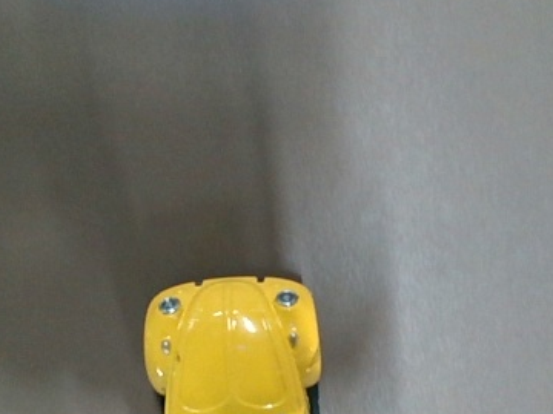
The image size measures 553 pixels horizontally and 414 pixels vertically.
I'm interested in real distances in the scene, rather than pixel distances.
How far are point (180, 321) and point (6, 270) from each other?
5.5 centimetres

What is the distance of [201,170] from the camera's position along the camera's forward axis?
0.16 meters

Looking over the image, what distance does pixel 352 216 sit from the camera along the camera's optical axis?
0.17m

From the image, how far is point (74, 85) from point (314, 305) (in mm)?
86

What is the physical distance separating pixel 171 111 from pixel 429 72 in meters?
0.07

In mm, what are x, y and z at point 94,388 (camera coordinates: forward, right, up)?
(168, -53, -53)

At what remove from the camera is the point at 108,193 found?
0.16 m

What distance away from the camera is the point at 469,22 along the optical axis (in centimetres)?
15.9

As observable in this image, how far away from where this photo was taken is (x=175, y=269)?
16.6 cm

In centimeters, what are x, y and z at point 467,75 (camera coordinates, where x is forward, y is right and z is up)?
(16.1, 5.1, 3.5)

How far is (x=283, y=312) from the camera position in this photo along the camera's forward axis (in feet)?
0.49

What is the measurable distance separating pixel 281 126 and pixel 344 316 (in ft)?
0.18

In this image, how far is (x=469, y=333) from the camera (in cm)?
16.8

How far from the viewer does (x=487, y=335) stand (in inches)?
6.61

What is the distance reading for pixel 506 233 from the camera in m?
0.17

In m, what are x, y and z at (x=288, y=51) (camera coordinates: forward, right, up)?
(0.160, 0.003, 0.040)

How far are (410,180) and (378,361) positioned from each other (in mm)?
52

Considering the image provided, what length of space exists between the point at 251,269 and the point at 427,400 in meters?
0.07
